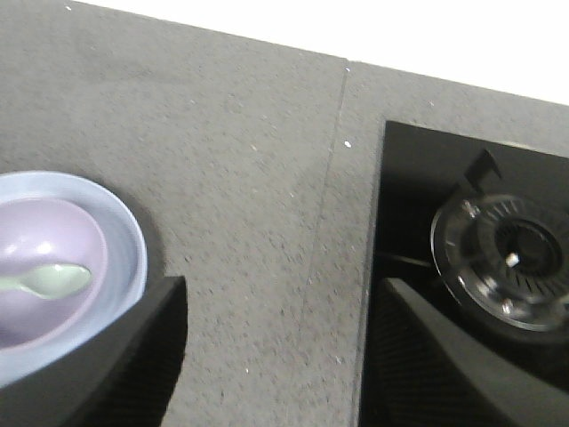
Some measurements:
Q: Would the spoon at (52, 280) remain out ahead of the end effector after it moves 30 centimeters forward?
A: Nope
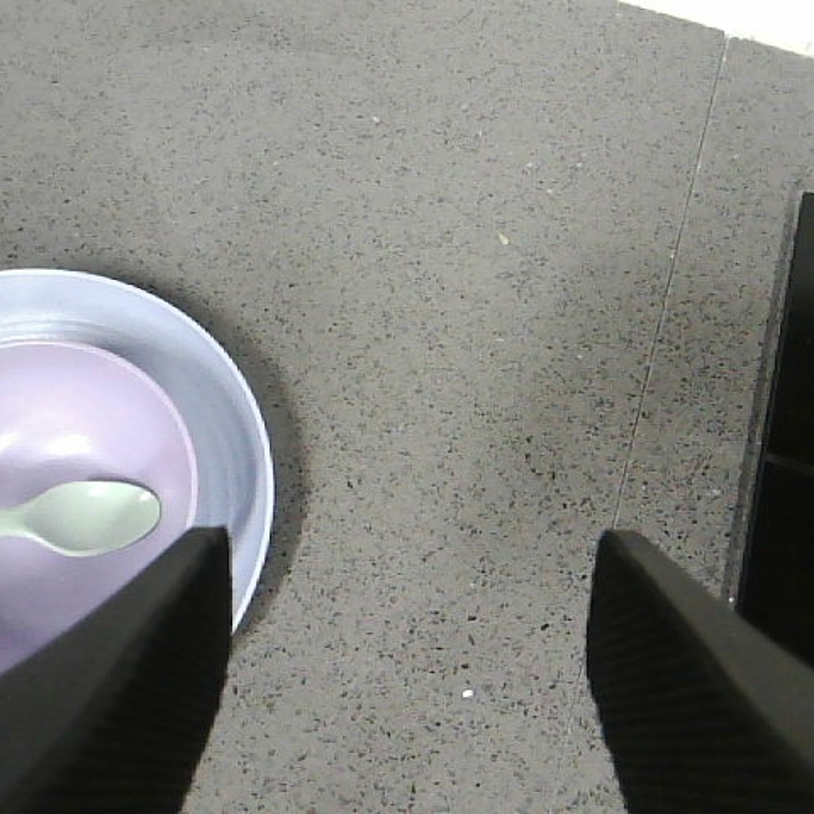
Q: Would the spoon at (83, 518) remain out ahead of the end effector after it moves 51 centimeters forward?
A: Nope
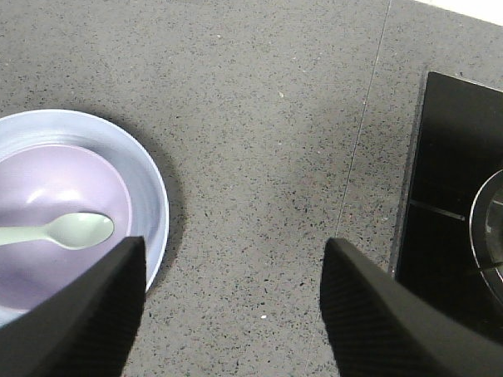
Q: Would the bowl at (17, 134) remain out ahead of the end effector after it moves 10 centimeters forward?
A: Yep
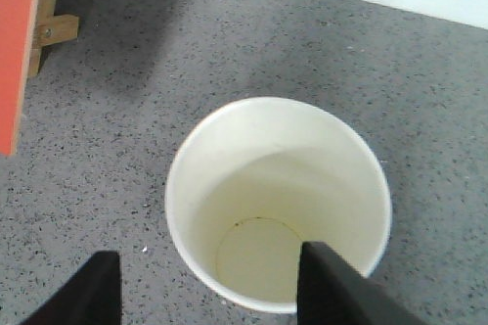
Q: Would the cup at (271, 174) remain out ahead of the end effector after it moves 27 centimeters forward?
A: Nope
